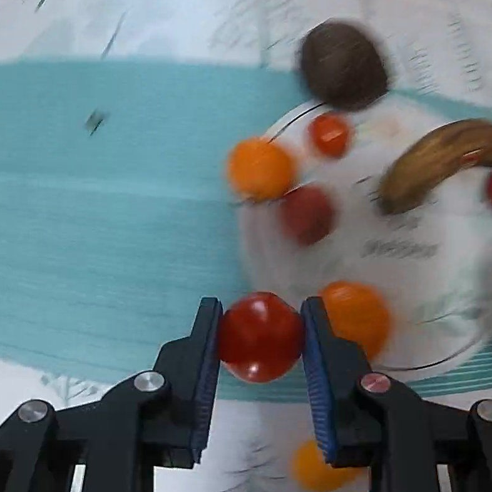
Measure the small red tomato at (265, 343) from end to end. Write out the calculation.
Physical size ≈ 2.8 cm
Edges: (229, 308), (290, 368)
Size in pixels = sqrt((290 - 229)^2 + (368 - 308)^2) = 86 px
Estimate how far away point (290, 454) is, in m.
0.17
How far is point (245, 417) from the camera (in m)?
0.18
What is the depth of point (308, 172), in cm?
24.2
